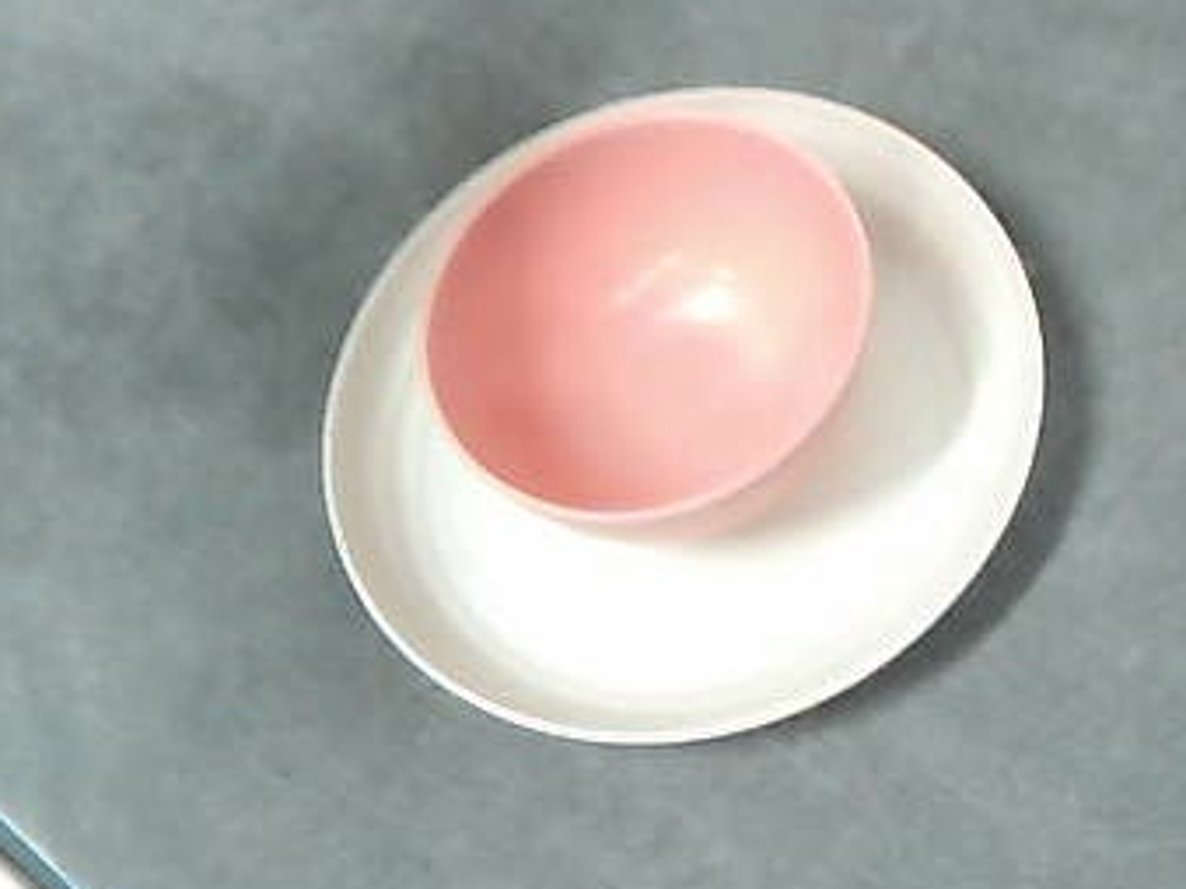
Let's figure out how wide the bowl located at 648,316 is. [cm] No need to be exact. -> about 12 centimetres
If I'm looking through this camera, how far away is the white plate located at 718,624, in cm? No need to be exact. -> about 42 centimetres
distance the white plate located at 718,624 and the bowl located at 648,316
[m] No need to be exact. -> about 0.10 metres
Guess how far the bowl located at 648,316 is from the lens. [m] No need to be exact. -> about 0.46 metres
